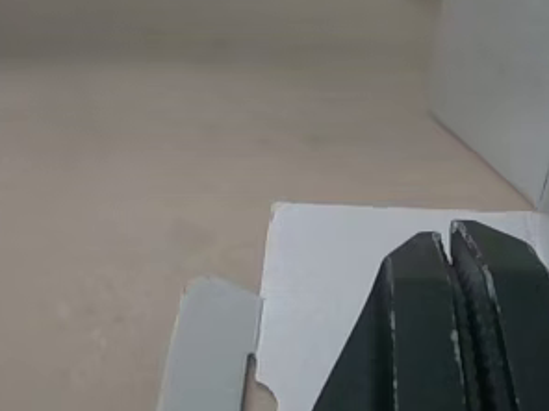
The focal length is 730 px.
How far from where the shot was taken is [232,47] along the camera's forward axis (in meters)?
0.289

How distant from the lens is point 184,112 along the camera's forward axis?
10.28 inches

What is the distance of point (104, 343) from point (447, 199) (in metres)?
0.110

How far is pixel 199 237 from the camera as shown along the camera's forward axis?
220mm

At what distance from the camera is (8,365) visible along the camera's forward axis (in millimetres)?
193

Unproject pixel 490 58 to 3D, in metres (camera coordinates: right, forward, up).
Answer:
(0.066, 0.216, 0.045)

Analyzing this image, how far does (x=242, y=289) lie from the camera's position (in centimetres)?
20.5

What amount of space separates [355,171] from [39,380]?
0.364 feet

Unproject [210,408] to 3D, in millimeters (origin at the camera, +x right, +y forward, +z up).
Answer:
(-15, 180, -49)

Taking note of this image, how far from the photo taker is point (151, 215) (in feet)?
0.746

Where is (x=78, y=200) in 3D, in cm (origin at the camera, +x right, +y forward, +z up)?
(-5.8, 23.3, 0.1)

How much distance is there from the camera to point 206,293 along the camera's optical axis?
20.5 cm

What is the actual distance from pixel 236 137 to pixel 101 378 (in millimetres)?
95

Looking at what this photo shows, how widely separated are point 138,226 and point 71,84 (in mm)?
78

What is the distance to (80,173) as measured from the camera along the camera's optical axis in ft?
0.791

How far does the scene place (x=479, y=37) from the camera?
0.216 m
